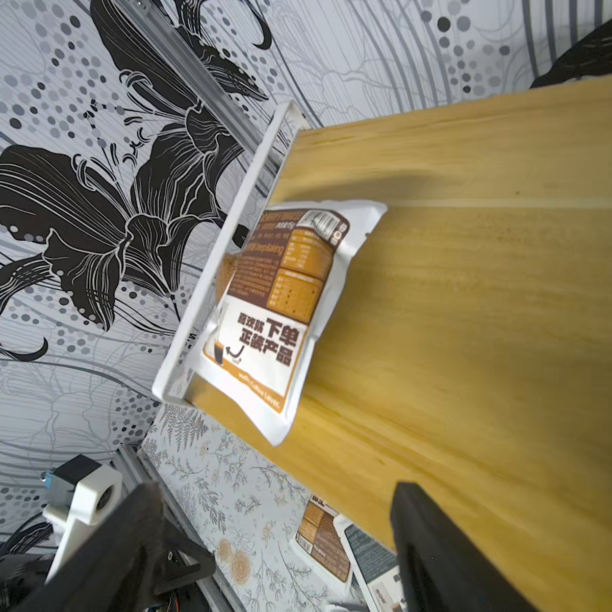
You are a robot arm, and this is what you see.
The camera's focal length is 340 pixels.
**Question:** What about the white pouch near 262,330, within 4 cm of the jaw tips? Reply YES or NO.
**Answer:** NO

